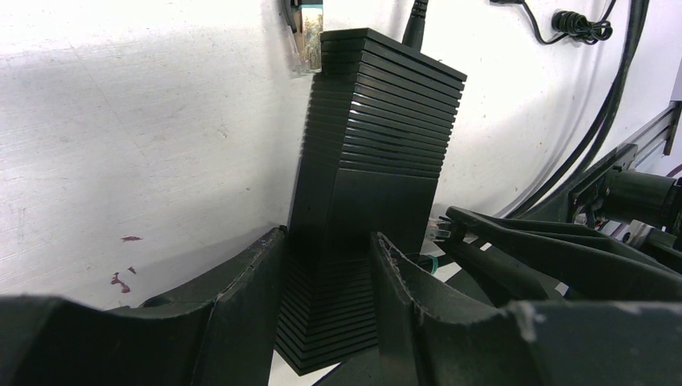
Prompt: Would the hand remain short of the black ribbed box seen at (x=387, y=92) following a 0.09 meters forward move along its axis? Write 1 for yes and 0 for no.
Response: 0

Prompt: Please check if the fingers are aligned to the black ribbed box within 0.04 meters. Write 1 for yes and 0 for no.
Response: 0

